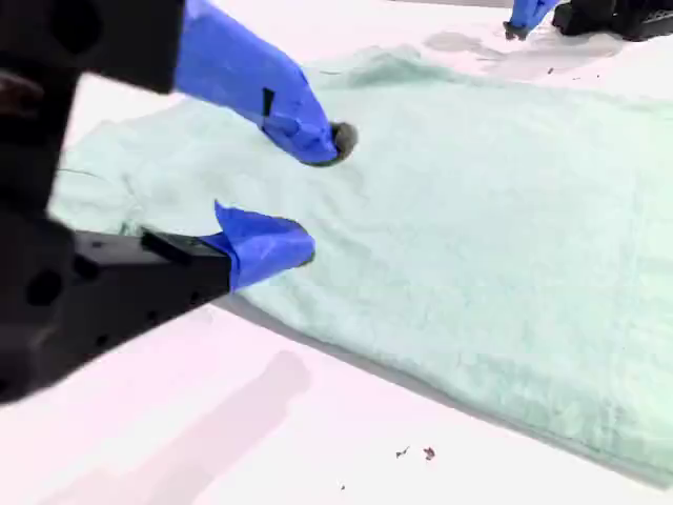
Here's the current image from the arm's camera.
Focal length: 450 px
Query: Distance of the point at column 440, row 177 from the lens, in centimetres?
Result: Estimated at 31 centimetres.
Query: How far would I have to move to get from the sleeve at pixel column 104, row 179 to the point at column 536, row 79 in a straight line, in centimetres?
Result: About 38 centimetres, straight-line.
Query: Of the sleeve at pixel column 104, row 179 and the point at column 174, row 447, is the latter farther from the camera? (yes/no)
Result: no
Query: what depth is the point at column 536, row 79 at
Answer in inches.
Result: Roughly 17 inches from the viewpoint.
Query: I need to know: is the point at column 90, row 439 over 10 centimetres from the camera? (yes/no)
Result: yes
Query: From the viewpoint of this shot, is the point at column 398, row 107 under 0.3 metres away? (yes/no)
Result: no
